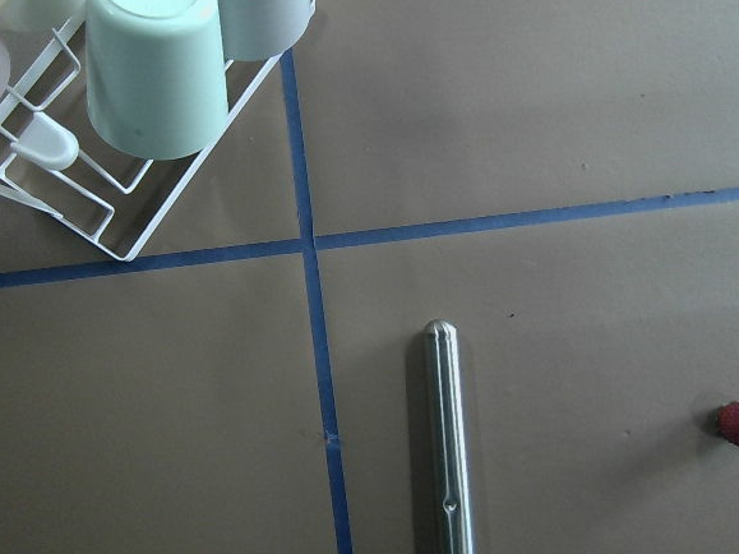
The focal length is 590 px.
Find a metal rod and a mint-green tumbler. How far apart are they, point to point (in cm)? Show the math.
Metal rod: at (456, 518), depth ~ 38.2 cm
Mint-green tumbler: at (155, 72), depth ~ 27.6 cm
Gap across the image ~ 30.2 cm
Depth gap = 38.2 - 27.6 = 10.6 cm
Total distance = sqrt(gap across the image**2 + depth gap**2) = sqrt(30.2**2 + 10.6**2) = 32.0 cm
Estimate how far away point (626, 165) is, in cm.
43.3
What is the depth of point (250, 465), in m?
0.396
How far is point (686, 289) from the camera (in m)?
0.426
